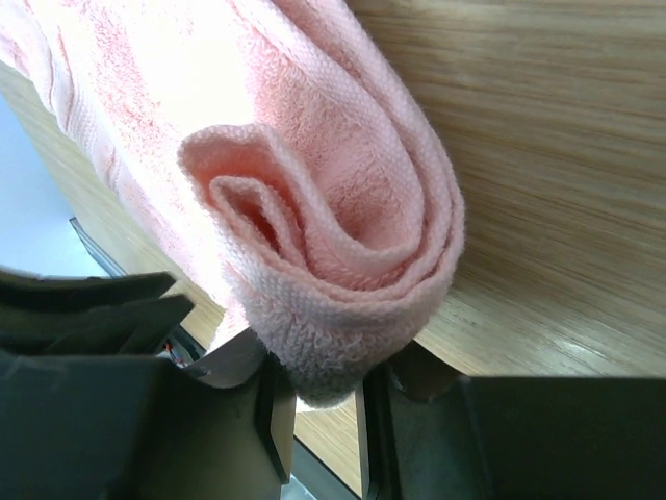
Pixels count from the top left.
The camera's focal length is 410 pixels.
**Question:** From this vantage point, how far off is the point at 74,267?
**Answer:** 76.5 centimetres

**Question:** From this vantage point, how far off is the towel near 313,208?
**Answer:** 9.1 centimetres

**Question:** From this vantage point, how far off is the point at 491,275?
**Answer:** 11.9 centimetres

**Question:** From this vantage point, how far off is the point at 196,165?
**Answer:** 9.2 centimetres

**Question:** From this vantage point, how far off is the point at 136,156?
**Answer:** 18.5 centimetres

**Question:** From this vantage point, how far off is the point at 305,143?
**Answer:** 10.6 centimetres

